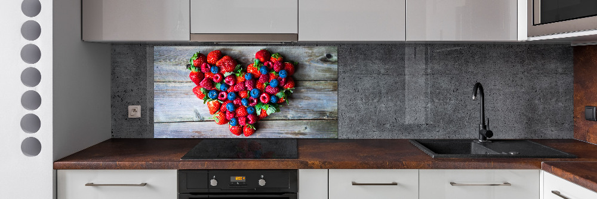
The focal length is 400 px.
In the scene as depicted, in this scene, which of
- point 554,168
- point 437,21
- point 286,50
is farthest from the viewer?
point 286,50

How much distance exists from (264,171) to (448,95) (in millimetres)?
1178

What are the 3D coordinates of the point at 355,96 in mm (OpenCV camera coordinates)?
(317, -17, 2248)

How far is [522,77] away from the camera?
2.22 m

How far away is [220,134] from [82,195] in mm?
768

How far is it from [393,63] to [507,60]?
0.63 metres

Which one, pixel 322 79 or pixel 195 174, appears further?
pixel 322 79

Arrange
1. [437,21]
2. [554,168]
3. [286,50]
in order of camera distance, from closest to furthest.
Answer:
1. [554,168]
2. [437,21]
3. [286,50]

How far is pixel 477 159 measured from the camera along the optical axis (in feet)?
5.41

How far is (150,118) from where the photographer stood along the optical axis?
2.26m

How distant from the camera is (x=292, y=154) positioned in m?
1.77

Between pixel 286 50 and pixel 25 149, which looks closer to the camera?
pixel 25 149

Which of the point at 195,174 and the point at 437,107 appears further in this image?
the point at 437,107

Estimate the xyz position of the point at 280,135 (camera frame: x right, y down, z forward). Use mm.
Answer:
(-98, 200, 2258)

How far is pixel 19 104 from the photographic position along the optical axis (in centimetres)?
169

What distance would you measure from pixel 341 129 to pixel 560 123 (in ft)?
3.95

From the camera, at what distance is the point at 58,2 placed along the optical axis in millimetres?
1700

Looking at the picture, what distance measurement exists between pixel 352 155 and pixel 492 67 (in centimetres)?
104

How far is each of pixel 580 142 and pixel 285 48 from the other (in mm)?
1631

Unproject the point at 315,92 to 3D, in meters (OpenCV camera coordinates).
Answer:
(0.09, -0.04, 2.24)

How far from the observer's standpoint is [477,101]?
88.5 inches

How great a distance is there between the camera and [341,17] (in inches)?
74.6

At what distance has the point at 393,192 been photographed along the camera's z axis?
1.66 m
